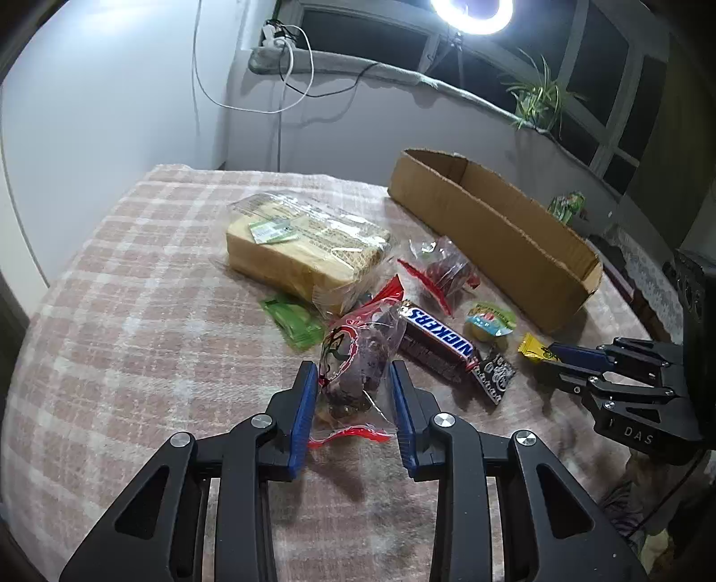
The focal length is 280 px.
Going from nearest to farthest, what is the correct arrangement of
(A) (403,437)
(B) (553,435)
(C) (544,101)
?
1. (A) (403,437)
2. (B) (553,435)
3. (C) (544,101)

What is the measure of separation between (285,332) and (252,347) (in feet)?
0.07

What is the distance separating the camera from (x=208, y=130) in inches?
17.50

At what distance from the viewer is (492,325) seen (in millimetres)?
173

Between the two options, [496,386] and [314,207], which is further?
[314,207]

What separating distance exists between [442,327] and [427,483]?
0.293ft

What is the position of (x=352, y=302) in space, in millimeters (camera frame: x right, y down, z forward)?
(0, 3, 166)

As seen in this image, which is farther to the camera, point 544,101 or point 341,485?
point 544,101

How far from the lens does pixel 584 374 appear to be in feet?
0.41

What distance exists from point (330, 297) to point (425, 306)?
80 mm

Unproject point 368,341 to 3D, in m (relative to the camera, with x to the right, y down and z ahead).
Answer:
(0.006, 0.019, 0.116)

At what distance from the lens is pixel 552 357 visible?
0.15 m

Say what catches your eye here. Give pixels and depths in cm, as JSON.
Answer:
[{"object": "checked tablecloth", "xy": [134, 340], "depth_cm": 12.2}, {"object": "plant", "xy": [537, 99], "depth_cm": 49.1}, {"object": "box", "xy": [492, 228], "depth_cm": 21.7}, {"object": "green sachet", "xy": [293, 320], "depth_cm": 15.8}, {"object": "loaf", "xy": [304, 251], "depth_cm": 16.3}]

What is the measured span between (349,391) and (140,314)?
5.38 inches

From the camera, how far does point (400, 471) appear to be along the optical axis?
4.40 inches

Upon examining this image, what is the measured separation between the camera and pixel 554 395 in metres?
0.16

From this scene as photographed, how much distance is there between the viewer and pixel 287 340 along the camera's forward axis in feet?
0.49

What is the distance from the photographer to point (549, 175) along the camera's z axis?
706 mm
